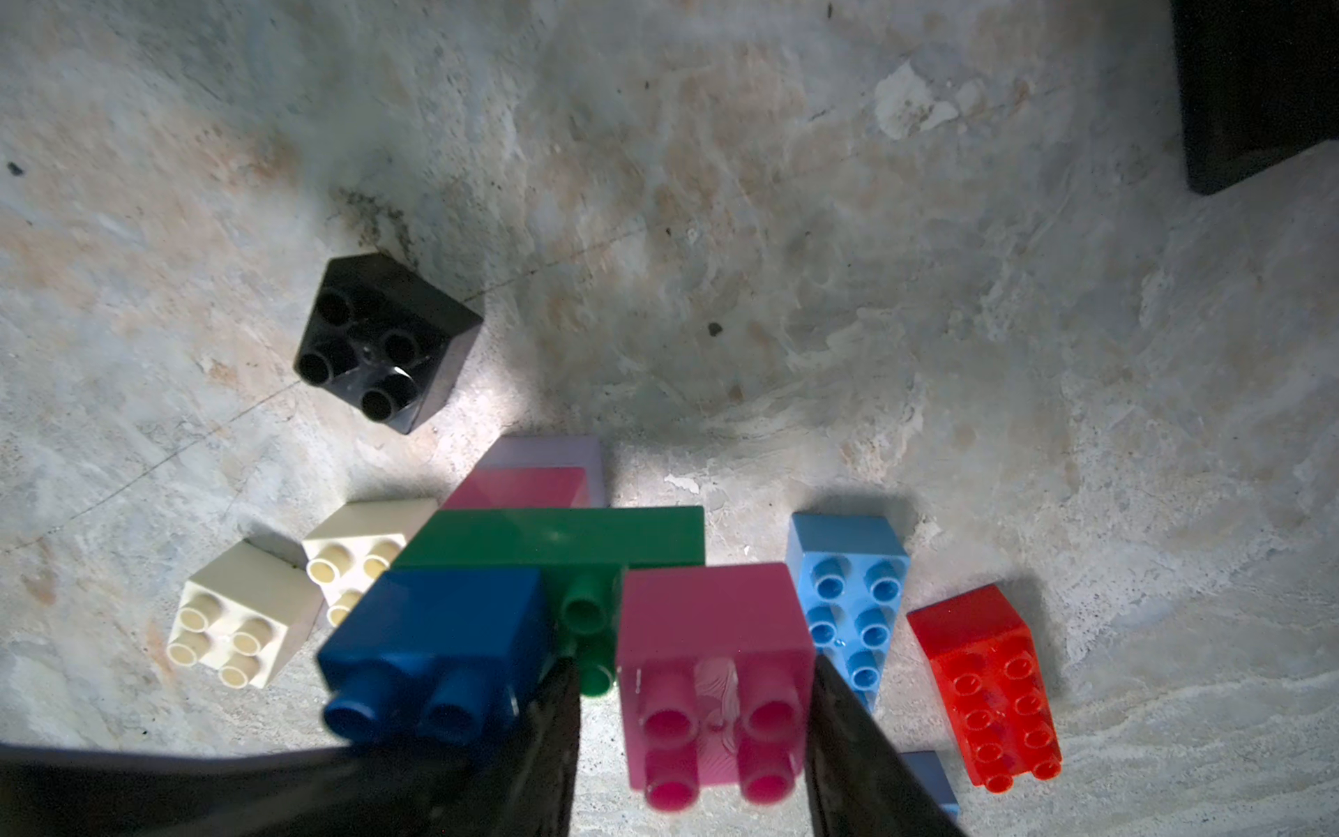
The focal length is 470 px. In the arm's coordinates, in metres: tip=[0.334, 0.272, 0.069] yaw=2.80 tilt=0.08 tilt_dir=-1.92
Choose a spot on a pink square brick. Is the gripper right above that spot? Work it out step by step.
Pink square brick: pixel (714, 637)
Going straight down, the gripper lands at: (685, 681)
Gap right in the picture ≈ 0.005 m
Gap up in the picture ≈ 0.024 m
Picture right, in the arm's axes = (cos(yaw), sin(yaw)) = (cos(2.80), sin(2.80)) = (-0.942, 0.335)
Picture up, in the arm's axes = (-sin(yaw), cos(yaw)) = (-0.335, -0.942)
Move = gap right × picture right + gap up × picture up = 0.005 × (-0.942, 0.335) + 0.024 × (-0.335, -0.942) = (-0.013, -0.021) m
Goal = tip + move = (0.334, 0.272) + (-0.013, -0.021) = (0.321, 0.251) m
Length of the move = √((-0.013)² + (-0.021)²) = 0.025 m
Lined up (within 0.02 m)? 0.025 ≥ 0.02, so no
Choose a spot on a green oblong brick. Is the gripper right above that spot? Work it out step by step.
Green oblong brick: pixel (558, 535)
Going straight down, the gripper lands at: (685, 681)
Gap right in the picture ≈ -0.026 m
Gap up in the picture ≈ 0.024 m
Picture right, in the arm's axes = (cos(yaw), sin(yaw)) = (cos(2.80), sin(2.80)) = (-0.942, 0.335)
Picture up, in the arm's axes = (-sin(yaw), cos(yaw)) = (-0.335, -0.942)
Move = gap right × picture right + gap up × picture up = -0.026 × (-0.942, 0.335) + 0.024 × (-0.335, -0.942) = (0.016, -0.031) m
Goal = tip + move = (0.334, 0.272) + (0.016, -0.031) = (0.350, 0.241) m
Length of the move = √(0.016² + (-0.031)²) = 0.035 m
Lined up (within 0.02 m)? 0.035 ≥ 0.02, so no
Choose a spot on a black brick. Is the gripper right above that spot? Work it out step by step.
Black brick: pixel (388, 342)
Going straight down, the gripper lands at: (685, 681)
Gap right in the picture ≈ -0.070 m
Gap up in the picture ≈ 0.055 m
Picture right, in the arm's axes = (cos(yaw), sin(yaw)) = (cos(2.80), sin(2.80)) = (-0.942, 0.335)
Picture up, in the arm's axes = (-sin(yaw), cos(yaw)) = (-0.335, -0.942)
Move = gap right × picture right + gap up × picture up = -0.070 × (-0.942, 0.335) + 0.055 × (-0.335, -0.942) = (0.048, -0.075) m
Goal = tip + move = (0.334, 0.272) + (0.048, -0.075) = (0.382, 0.197) m
Length of the move = √(0.048² + (-0.075)²) = 0.089 m
Lined up (within 0.02 m)? 0.089 ≥ 0.02, so no
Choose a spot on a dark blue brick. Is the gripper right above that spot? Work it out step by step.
Dark blue brick: pixel (435, 631)
Going straight down, the gripper lands at: (685, 681)
Gap right in the picture ≈ -0.042 m
Gap up in the picture ≈ 0.021 m
Picture right, in the arm's axes = (cos(yaw), sin(yaw)) = (cos(2.80), sin(2.80)) = (-0.942, 0.335)
Picture up, in the arm's axes = (-sin(yaw), cos(yaw)) = (-0.335, -0.942)
Move = gap right × picture right + gap up × picture up = -0.042 × (-0.942, 0.335) + 0.021 × (-0.335, -0.942) = (0.033, -0.034) m
Goal = tip + move = (0.334, 0.272) + (0.033, -0.034) = (0.367, 0.238) m
Length of the move = √(0.033² + (-0.034)²) = 0.047 m
Lined up (within 0.02 m)? 0.047 ≥ 0.02, so no
